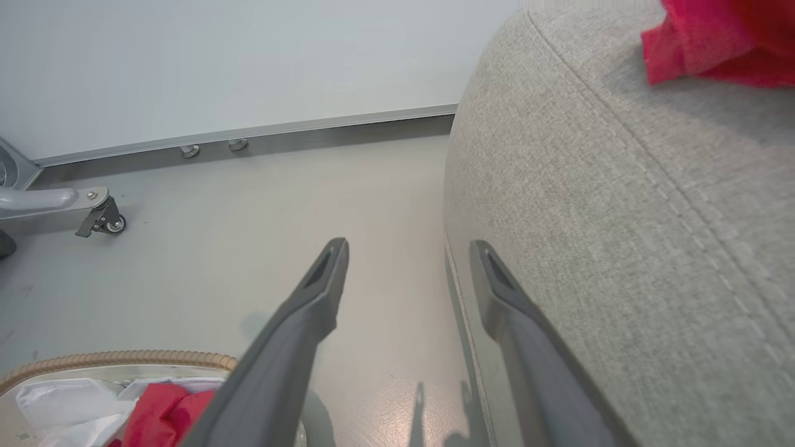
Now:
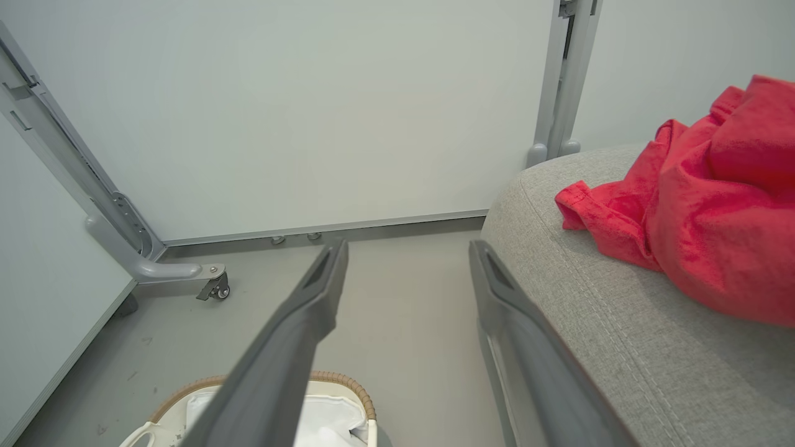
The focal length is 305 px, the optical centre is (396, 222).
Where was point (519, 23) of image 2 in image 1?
out of view
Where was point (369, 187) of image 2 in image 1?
[296, 69]
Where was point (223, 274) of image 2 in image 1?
[108, 201]
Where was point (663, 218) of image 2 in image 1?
out of view
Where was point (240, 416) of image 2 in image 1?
on the gripper
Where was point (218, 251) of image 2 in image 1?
[115, 170]
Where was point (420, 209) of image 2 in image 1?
[374, 104]
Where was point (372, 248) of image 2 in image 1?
[314, 160]
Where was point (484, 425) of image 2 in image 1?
[448, 389]
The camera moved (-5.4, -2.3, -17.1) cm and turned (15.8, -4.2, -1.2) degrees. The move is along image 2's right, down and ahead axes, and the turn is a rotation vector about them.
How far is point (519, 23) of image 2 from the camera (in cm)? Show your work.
Same point in image 1: out of view, so can't triangulate
Depth by eye ≈ 50.5 cm
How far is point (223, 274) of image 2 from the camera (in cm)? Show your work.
Same point in image 1: (108, 201)
Lens distortion: too large to triangulate
Depth by eye ≈ 69.2 cm
